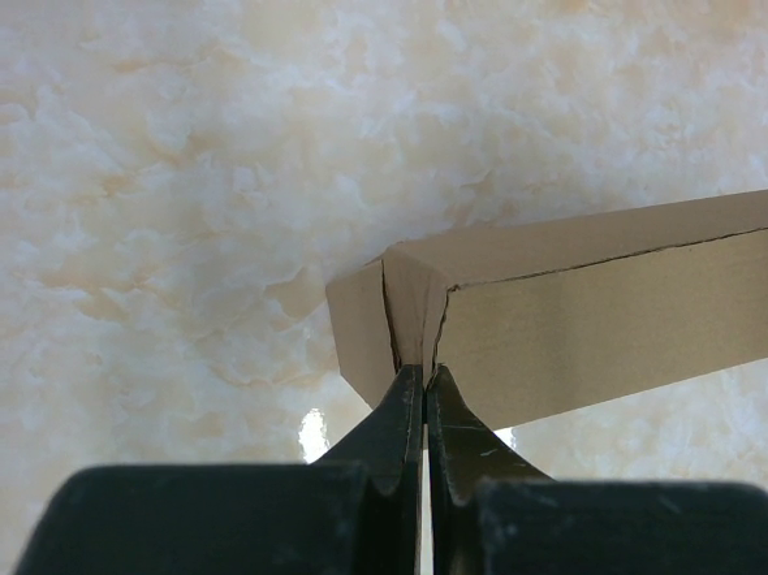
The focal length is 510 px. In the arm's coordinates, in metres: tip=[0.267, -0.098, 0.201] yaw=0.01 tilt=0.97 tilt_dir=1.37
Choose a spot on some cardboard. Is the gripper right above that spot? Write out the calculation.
Cardboard: at (551, 318)
Spot straight below the gripper: (357, 363)
Gap right in the picture ≈ 0.046 m
Gap up in the picture ≈ 0.019 m
Picture right, in the arm's axes = (cos(yaw), sin(yaw)) = (cos(0.01), sin(0.01)) = (1.000, 0.010)
Picture up, in the arm's axes = (-sin(yaw), cos(yaw)) = (-0.010, 1.000)
Move = gap right · picture right + gap up · picture up = 0.046 · (1.000, 0.010) + 0.019 · (-0.010, 1.000) = (0.046, 0.019) m
Goal = tip + move = (0.267, -0.098) + (0.046, 0.019) = (0.313, -0.079) m
Distance to move = √(0.046² + 0.019²) = 0.050 m
Lined up (within 0.02 m)? 0.050 ≥ 0.02, so no
